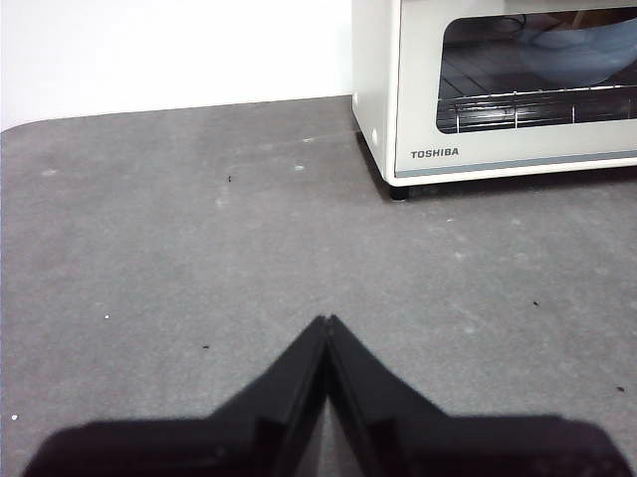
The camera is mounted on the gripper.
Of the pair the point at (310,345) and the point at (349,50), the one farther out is the point at (349,50).
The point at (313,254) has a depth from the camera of 35.8cm.
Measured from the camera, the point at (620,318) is 28.5cm away.
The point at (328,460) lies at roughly 21.7cm from the camera.
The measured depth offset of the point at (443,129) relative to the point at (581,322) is 8.4cm.
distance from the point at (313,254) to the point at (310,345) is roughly 25.0cm
